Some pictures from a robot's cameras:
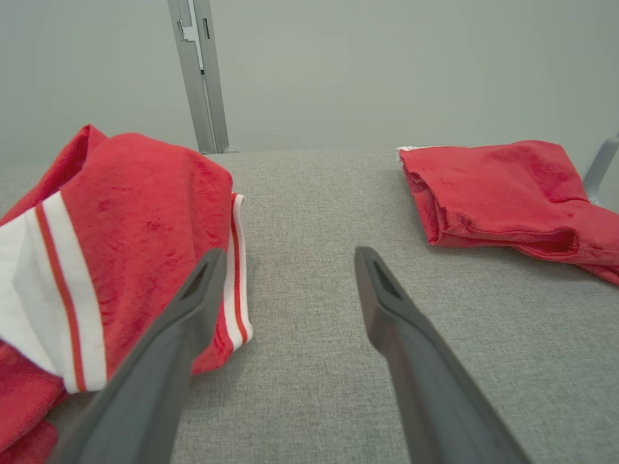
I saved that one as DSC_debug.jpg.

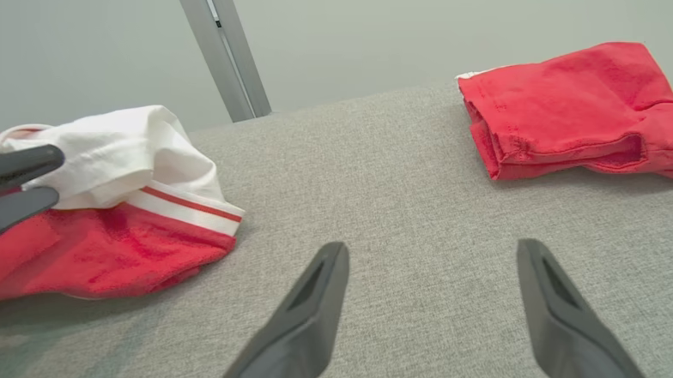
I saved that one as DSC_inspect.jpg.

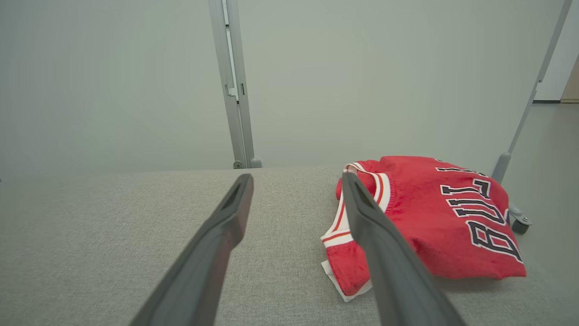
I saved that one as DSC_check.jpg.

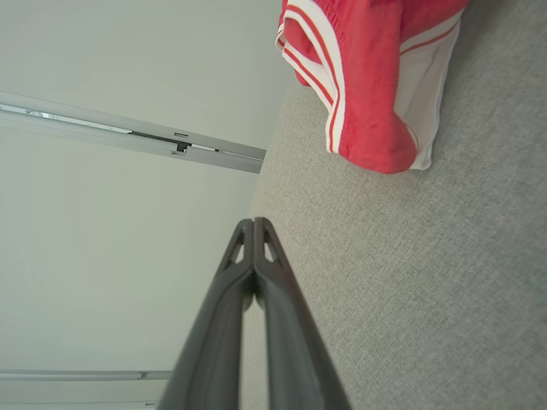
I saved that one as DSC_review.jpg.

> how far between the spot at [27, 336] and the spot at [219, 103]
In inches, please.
38.6 inches.
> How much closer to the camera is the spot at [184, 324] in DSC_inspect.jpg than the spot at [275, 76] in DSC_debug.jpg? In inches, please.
14.6 inches.
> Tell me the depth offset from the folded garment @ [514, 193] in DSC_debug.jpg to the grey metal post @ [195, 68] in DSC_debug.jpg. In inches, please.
12.3 inches.
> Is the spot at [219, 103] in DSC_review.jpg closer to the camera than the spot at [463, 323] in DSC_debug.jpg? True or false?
False.
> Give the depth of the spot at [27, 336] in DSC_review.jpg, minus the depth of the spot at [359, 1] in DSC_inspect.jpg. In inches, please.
7.0 inches.
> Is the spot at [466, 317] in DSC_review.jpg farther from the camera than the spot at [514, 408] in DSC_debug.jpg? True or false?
False.
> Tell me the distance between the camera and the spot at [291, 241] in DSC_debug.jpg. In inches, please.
10.0 inches.
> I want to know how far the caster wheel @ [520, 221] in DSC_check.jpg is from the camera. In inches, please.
29.4 inches.
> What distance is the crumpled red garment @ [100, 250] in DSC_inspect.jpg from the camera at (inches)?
9.2 inches.
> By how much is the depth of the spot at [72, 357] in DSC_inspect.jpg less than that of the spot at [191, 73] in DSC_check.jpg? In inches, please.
14.6 inches.
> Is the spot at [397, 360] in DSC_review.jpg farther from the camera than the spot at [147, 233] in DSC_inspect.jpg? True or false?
False.
